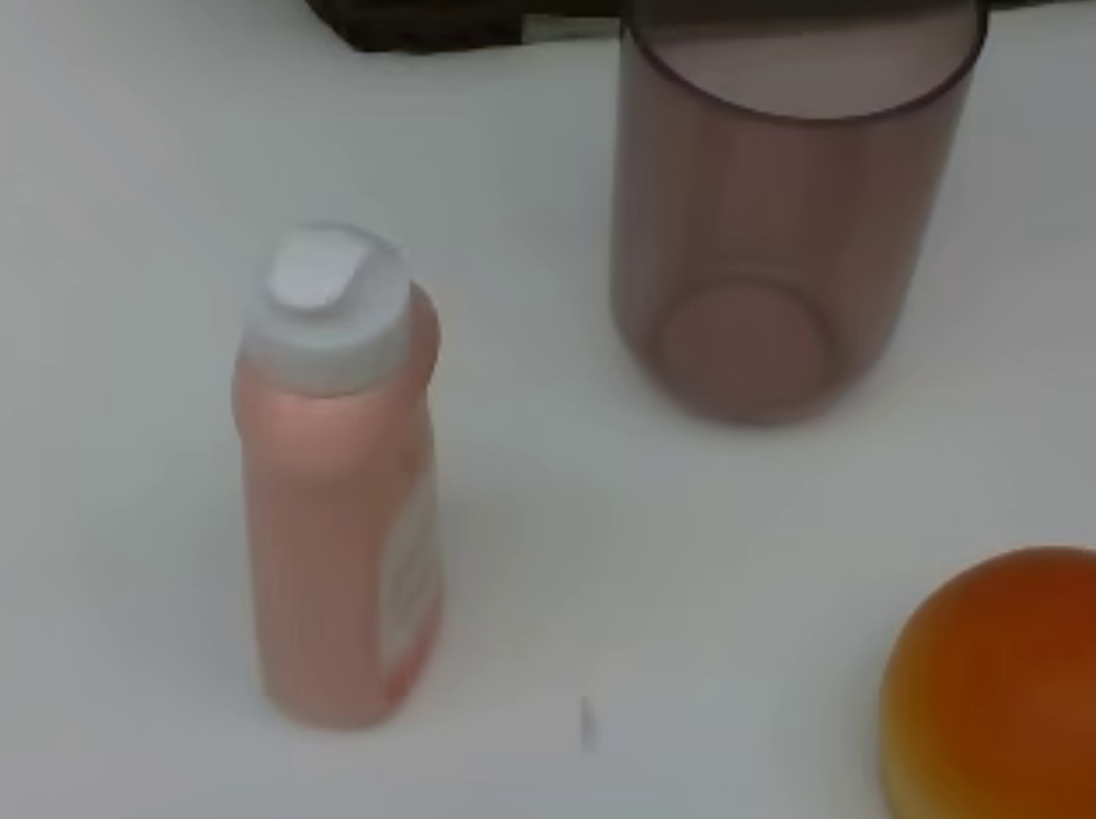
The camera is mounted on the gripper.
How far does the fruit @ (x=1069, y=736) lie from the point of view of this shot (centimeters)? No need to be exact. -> 37 cm
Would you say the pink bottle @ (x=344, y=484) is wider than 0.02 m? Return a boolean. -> true
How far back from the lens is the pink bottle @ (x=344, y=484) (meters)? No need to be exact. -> 0.35 m
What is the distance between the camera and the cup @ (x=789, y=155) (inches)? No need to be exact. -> 15 in
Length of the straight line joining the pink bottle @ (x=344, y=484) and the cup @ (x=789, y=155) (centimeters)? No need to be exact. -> 10 cm
